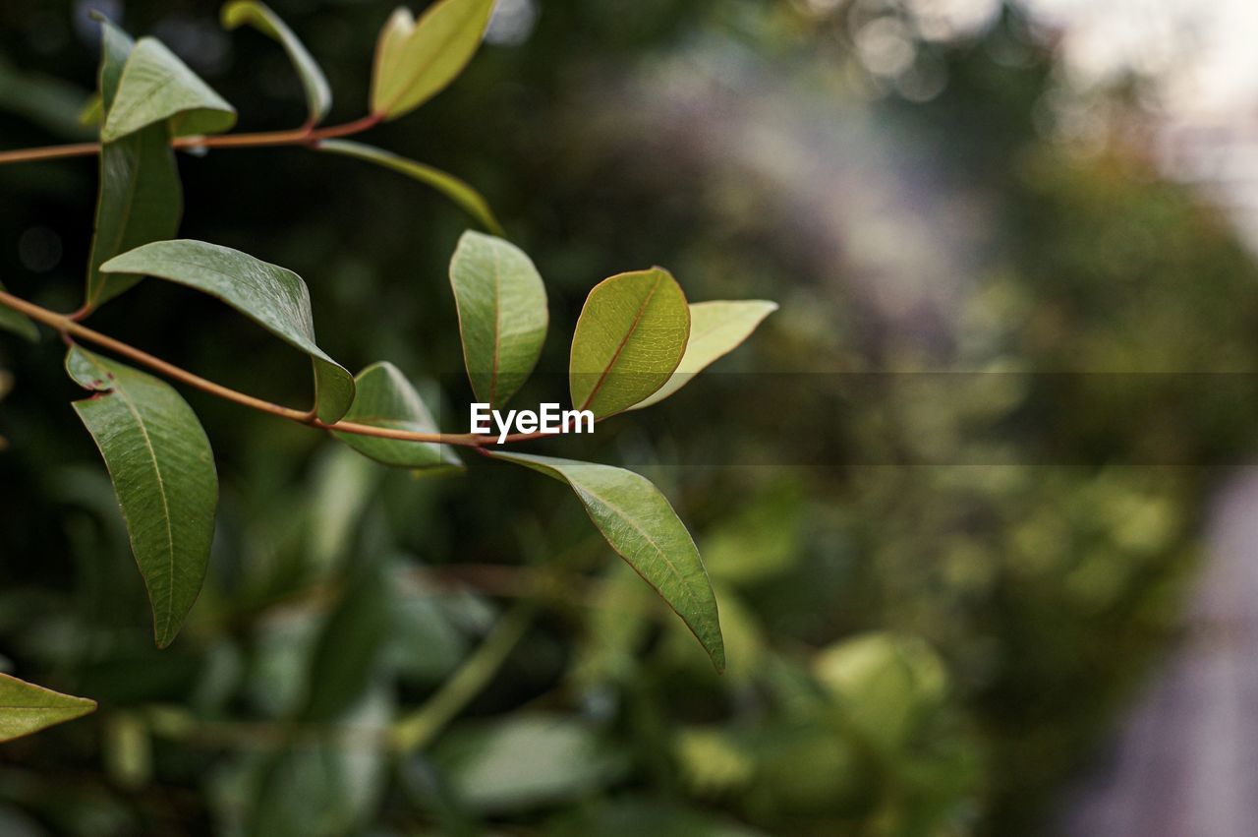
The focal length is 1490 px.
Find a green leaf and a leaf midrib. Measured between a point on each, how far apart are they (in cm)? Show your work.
Green leaf: pixel (153, 478), depth ≈ 33.7 cm
Leaf midrib: pixel (621, 343), depth ≈ 33.4 cm
Difference in the image plane ≈ 11.0 cm
Depth difference = 33.7 − 33.4 = 0.3 cm
Distance = √(difference in the image plane² + depth difference²) = √(11.0² + 0.3²) = 11.0 cm
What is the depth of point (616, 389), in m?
0.340
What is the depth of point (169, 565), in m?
0.334
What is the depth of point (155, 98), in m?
0.368
